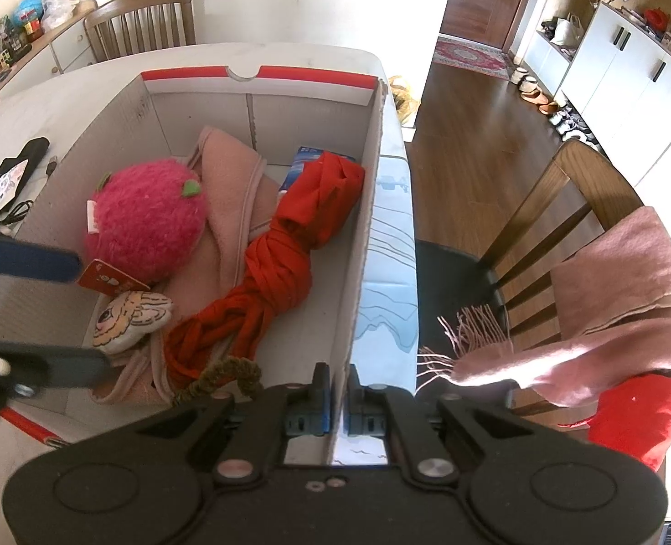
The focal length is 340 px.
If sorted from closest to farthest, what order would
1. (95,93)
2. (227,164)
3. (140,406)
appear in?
(140,406), (227,164), (95,93)

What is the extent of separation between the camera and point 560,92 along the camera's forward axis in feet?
5.691

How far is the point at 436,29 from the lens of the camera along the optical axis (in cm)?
94.9

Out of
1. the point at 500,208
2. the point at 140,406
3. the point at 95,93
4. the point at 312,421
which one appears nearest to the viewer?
the point at 312,421

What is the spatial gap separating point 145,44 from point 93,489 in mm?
1405

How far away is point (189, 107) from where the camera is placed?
257 millimetres

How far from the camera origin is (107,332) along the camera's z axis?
16.5 cm

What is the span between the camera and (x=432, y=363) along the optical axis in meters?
0.539

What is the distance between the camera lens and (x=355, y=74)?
8.74 inches

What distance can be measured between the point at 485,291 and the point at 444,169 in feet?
3.042

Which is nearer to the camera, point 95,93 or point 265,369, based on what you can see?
point 265,369

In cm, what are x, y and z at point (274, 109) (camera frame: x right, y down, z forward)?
(-5.0, -13.5, 25.5)

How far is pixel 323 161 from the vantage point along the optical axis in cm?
21.1

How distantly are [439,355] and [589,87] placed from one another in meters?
2.099

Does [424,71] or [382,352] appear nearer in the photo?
[382,352]

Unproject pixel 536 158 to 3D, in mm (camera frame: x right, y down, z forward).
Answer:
(1088, -638, 1542)

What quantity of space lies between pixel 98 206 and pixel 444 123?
1735 millimetres

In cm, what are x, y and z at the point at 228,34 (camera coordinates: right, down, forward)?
(-38.9, -87.7, 97.6)

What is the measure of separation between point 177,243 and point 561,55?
104.36 inches

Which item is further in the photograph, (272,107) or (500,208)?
(500,208)

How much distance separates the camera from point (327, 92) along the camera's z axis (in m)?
0.234

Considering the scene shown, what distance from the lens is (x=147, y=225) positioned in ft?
0.580

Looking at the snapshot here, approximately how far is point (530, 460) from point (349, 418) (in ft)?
0.183
